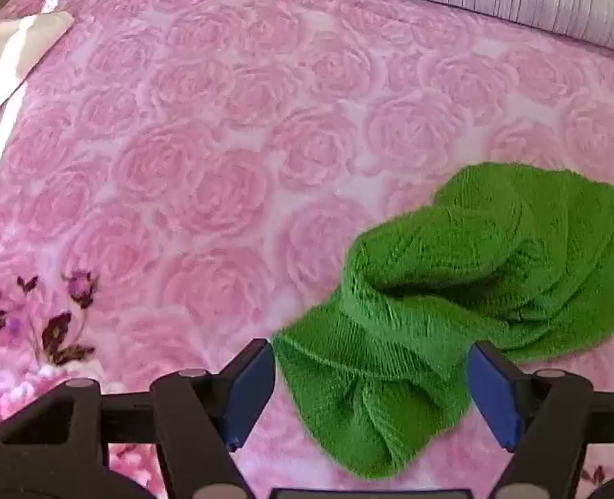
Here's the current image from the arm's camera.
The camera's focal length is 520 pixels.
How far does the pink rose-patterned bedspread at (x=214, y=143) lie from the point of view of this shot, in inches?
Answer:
Approximately 24.3 in.
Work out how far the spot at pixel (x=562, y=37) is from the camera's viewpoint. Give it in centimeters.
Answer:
The depth is 70.5 cm.
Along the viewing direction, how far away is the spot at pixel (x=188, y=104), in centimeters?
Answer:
The depth is 65.5 cm.
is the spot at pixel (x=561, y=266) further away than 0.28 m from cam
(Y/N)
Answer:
Y.
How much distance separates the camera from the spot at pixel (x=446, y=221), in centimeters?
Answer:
Somewhere near 39.8 cm.
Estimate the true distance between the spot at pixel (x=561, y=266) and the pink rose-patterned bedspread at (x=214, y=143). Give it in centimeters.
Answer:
Around 41.9 cm.
